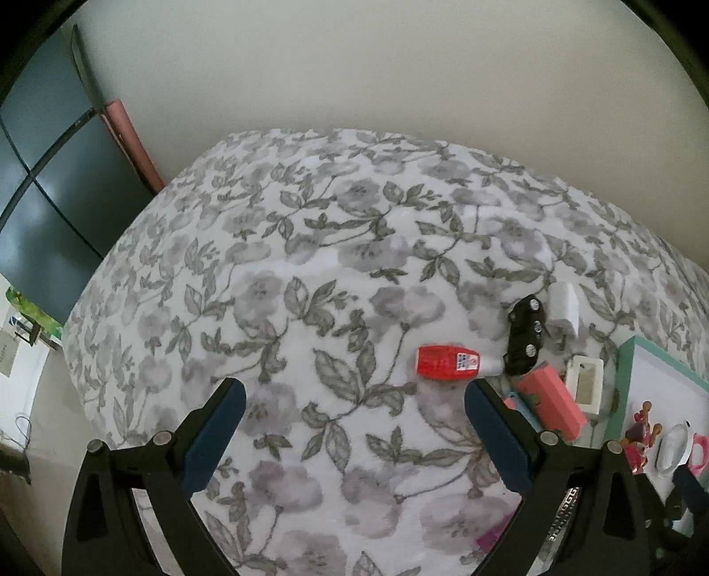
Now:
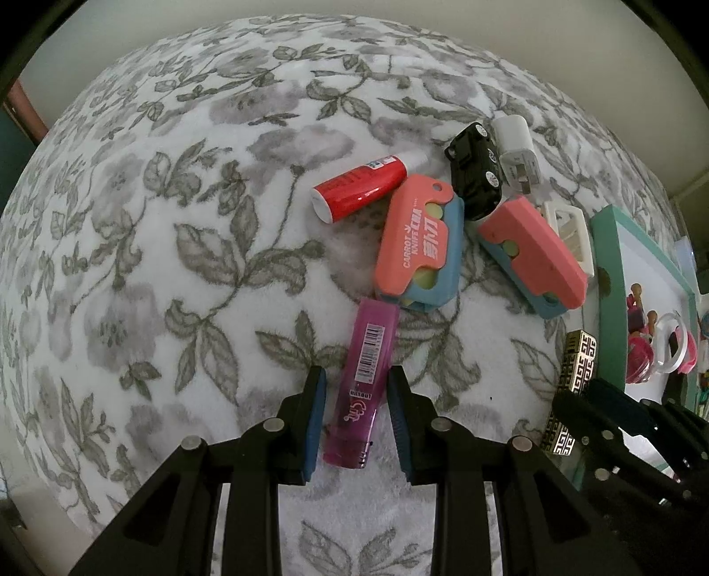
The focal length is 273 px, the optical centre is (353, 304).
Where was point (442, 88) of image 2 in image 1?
[515, 247]
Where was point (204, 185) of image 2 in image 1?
[336, 324]
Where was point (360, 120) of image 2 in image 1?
[450, 284]
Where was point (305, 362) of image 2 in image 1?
[393, 457]
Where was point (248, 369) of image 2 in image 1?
[357, 455]
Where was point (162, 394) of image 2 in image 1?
[290, 458]
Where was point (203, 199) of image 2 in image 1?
[336, 335]
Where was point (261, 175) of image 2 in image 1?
[379, 326]
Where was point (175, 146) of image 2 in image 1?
[310, 277]
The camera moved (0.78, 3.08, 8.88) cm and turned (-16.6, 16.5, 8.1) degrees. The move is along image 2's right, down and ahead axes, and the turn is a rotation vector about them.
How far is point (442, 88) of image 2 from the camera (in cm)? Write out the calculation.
Same point in image 1: (515, 247)
Lens distortion: too large to triangulate
Depth by eye: about 17.6 cm
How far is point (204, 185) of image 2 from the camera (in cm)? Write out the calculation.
Same point in image 1: (336, 324)
Lens distortion: too large to triangulate
Depth by eye: about 14.4 cm
